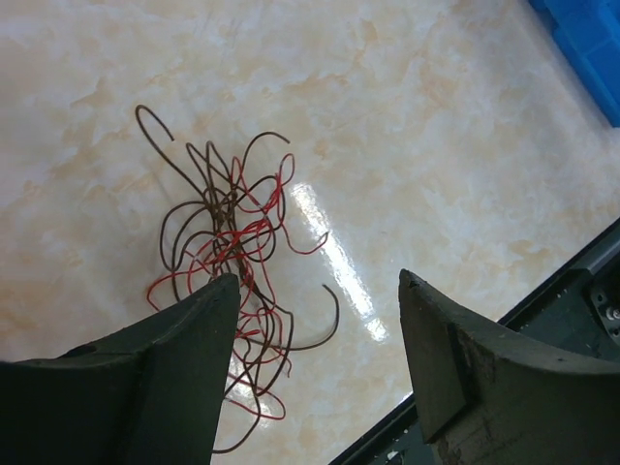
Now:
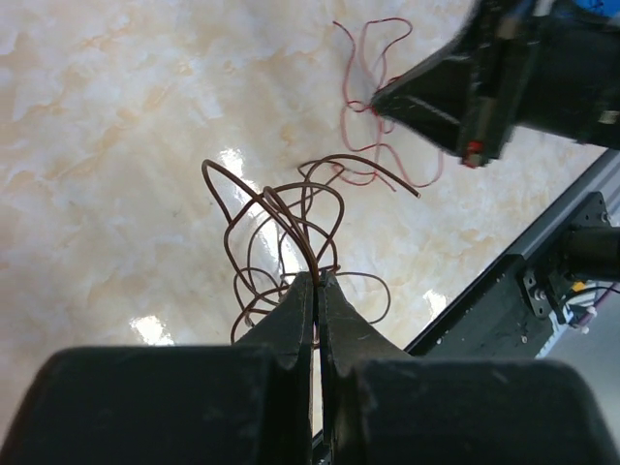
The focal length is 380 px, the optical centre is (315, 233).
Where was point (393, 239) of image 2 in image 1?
[433, 249]
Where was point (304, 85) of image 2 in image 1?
[336, 104]
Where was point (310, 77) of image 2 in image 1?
[342, 97]
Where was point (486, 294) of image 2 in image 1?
[545, 311]
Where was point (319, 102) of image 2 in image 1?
[351, 118]
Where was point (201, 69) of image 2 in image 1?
[242, 95]
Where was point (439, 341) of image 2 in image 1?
hidden
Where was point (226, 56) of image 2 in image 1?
[264, 83]
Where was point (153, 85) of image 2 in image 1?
[201, 111]
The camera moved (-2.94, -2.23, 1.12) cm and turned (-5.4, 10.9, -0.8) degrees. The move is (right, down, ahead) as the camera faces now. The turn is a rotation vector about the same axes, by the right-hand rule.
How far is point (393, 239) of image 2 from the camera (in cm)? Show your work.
In image 1: (433, 249)
Lens distortion: small
With the camera's turn undone = (433, 249) rotated by (5.4, -10.9, 0.8) degrees = (357, 214)
Disparity in x = 357 - 393 = -36 px
Pixels from centre = 357 - 315 = 42 px
Depth = (focal length * move right - pixels from centre * move ahead) / disparity = (380 * (-2.94) - 42 * 1.12) / (-36) = (-1117.2 - 47.04) / (-36) = -1164.24 / (-36) = 32.3 cm
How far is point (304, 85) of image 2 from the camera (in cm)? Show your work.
In image 1: (336, 104)
Lens distortion: small
With the camera's turn undone = (336, 104) rotated by (5.4, -10.9, 0.8) degrees = (265, 61)
Disparity in x = 265 - 304 = -39 px
Pixels from centre = 265 - 315 = -50 px
Depth = (focal length * move right - pixels from centre * move ahead) / disparity = (380 * (-2.94) - (-50) * 1.12) / (-39) = (-1117.2 - (-56)) / (-39) = -1061.2 / (-39) = 27.2 cm
